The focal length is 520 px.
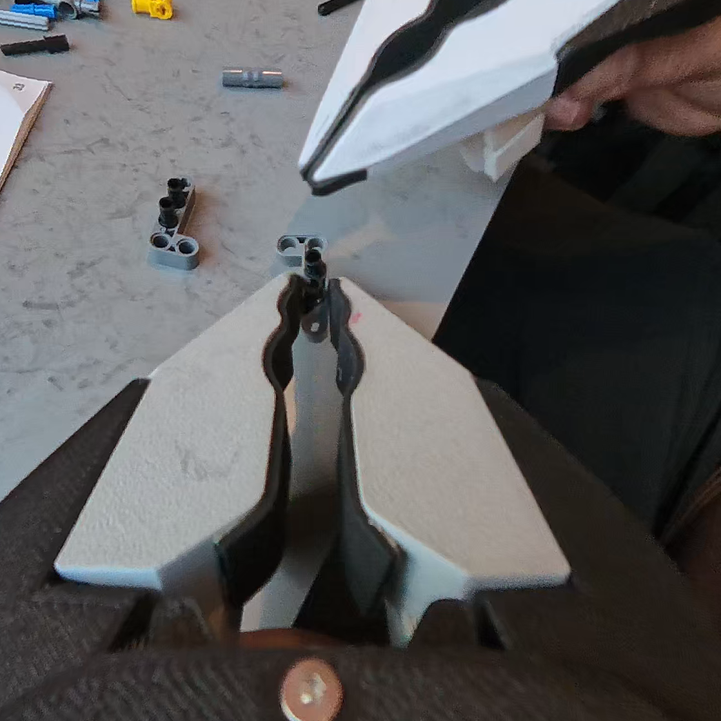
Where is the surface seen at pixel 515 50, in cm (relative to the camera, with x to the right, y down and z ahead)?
(3.6, -7.4, 12.2)

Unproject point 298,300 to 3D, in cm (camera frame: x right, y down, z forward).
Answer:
(-1.6, -1.5, 12.7)

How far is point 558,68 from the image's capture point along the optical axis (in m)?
0.123

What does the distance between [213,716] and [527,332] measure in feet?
0.922

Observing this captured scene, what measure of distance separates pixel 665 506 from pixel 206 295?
252mm

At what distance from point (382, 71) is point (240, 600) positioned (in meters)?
0.131

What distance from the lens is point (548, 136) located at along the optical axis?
3.297ft

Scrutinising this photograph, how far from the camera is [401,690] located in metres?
0.053

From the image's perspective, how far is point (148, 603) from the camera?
0.202 feet

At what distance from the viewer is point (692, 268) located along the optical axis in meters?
0.316

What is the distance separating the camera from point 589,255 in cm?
31.5

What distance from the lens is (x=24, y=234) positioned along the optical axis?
5.95 inches

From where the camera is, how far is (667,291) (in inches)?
12.13

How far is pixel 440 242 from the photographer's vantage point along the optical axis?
7.55 inches

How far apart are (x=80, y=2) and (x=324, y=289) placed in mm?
163

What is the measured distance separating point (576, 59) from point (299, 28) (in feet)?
0.487

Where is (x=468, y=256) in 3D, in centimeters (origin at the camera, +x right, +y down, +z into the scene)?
(3.8, -3.9, 19.2)
